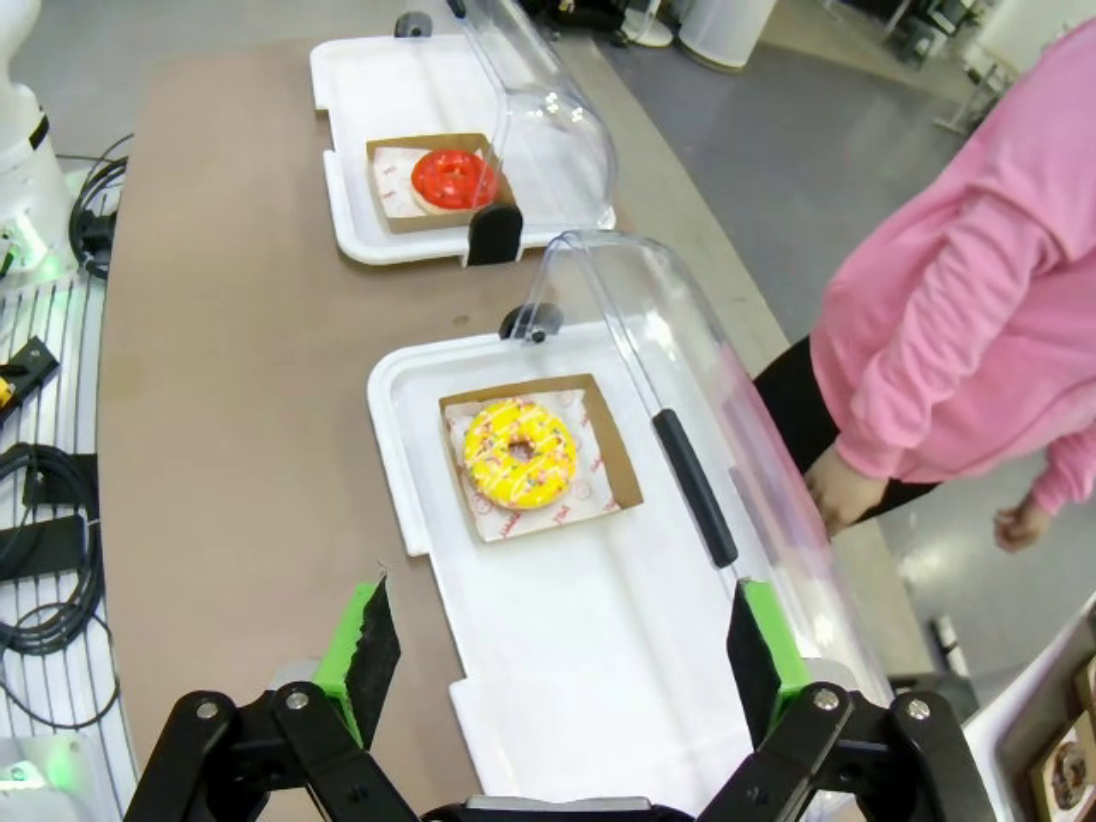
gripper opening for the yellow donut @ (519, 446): 9 cm
